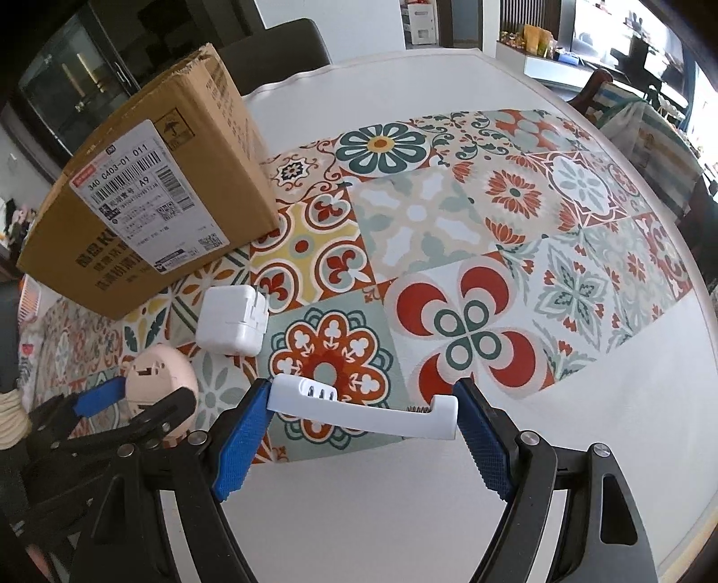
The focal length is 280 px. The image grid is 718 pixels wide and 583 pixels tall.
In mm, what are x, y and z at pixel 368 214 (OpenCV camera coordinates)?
(4, -74, 207)

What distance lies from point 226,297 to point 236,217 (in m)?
0.063

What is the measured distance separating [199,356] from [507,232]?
25.4cm

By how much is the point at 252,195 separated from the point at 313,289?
0.268 ft

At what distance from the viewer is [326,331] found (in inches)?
6.99

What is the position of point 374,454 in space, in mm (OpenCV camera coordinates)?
(7, 85, 145)

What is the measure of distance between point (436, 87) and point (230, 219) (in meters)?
0.331

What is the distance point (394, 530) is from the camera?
4.92 inches

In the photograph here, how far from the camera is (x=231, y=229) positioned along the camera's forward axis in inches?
7.56

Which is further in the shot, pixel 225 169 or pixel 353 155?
pixel 353 155

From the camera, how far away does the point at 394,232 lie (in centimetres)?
19.7

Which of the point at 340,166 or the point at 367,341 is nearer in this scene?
the point at 367,341

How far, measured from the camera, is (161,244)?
17.0 cm

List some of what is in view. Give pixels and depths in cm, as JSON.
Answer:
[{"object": "patterned mat", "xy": [448, 224], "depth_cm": 19.3}, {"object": "long white plastic charger cradle", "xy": [363, 412], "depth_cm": 9.4}, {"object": "large cardboard box", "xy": [152, 197], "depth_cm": 13.2}, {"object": "white round table", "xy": [582, 443], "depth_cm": 12.1}, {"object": "white power adapter", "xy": [234, 321], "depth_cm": 15.9}]

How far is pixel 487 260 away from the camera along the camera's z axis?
0.177 meters

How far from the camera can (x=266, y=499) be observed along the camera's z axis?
142 millimetres

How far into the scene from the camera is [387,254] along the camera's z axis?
19.1 cm
